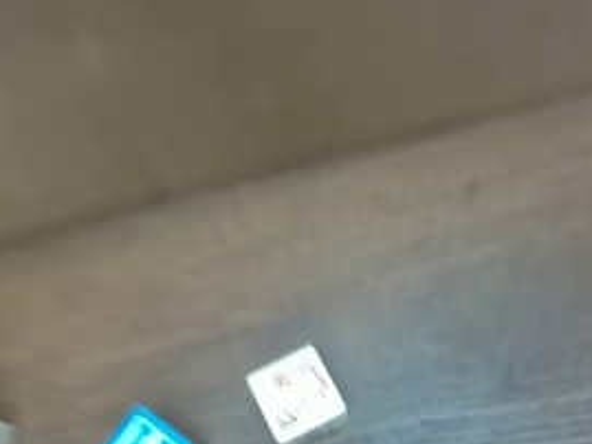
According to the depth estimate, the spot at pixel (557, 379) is 30.2 cm from the camera.
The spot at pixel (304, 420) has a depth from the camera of 27.5 cm.
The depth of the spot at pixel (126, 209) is 35.6 cm.
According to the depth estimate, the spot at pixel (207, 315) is 33.2 cm from the camera.
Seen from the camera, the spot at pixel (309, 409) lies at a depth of 27.7 cm.
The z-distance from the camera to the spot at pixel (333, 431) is 30.2 cm.
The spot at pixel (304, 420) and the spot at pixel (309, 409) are 0.5 cm apart.
